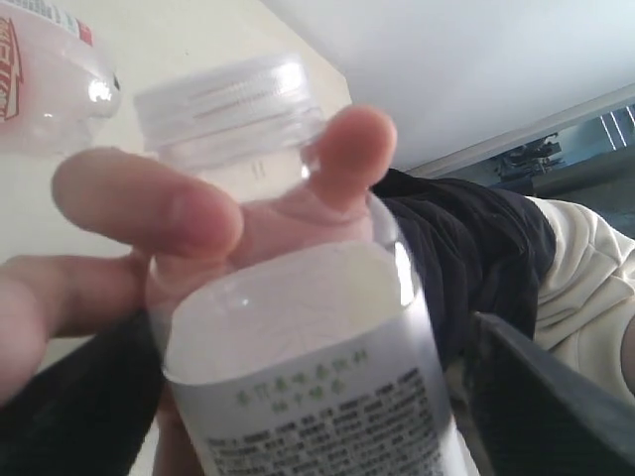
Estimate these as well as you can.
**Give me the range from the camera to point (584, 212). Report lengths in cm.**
64.9 cm

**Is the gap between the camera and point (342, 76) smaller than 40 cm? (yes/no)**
No

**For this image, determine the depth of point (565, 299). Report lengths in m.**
0.608 m

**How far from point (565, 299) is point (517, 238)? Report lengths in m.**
0.152 m

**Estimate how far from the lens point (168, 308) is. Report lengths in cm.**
9.7 cm

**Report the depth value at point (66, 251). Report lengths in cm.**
24.3 cm

